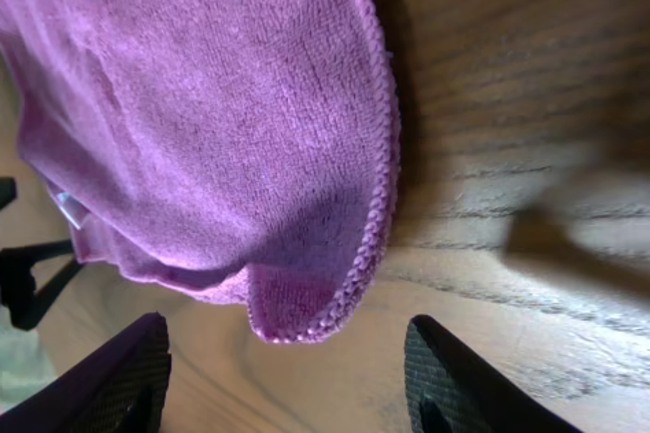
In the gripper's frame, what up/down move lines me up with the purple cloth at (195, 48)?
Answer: up 0.050 m
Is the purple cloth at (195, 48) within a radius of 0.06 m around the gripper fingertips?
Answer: nope
